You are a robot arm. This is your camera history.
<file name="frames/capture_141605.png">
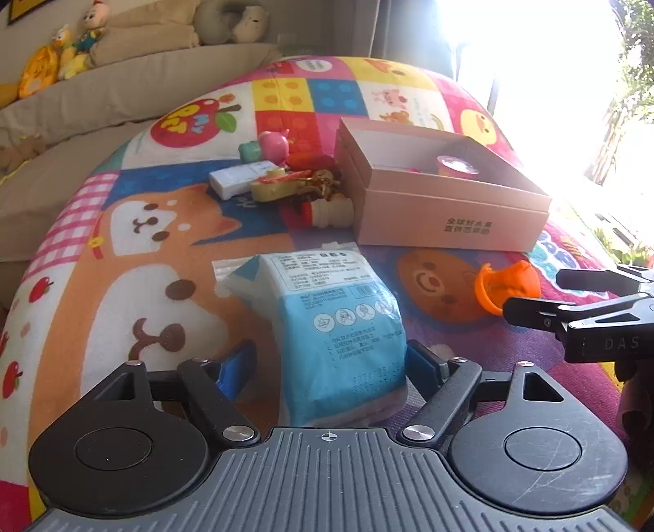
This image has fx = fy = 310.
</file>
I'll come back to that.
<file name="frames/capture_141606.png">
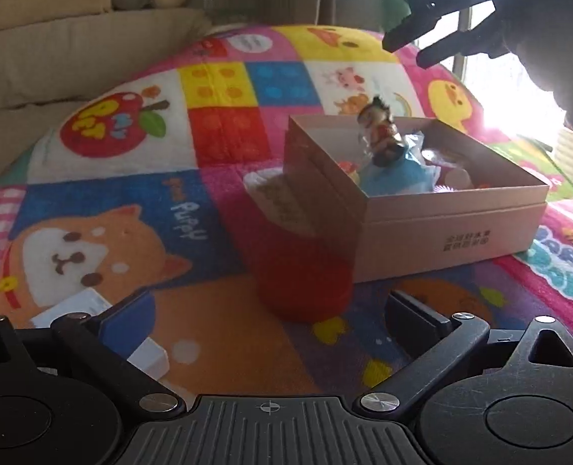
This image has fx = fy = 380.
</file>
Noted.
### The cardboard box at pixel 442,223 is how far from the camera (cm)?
25.4cm.

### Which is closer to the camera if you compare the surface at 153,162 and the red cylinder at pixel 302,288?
The red cylinder at pixel 302,288.

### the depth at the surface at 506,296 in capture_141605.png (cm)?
18.8cm.

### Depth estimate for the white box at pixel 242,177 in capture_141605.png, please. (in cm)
30.0cm.

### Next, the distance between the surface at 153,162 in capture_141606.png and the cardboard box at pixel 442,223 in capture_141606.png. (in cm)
31.1cm.

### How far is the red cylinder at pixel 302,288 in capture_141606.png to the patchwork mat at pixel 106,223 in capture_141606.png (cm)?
19.0cm.

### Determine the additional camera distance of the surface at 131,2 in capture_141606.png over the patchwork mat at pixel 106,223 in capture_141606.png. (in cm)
66.7cm.

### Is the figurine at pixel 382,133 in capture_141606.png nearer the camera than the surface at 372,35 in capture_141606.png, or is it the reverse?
The figurine at pixel 382,133 in capture_141606.png.

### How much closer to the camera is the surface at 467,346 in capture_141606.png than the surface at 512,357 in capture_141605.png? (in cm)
8.5cm.

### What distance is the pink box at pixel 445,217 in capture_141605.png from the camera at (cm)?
24.0cm.

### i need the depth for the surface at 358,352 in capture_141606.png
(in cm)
21.2cm.

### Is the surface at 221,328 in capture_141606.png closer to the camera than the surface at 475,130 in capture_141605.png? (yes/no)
Yes.

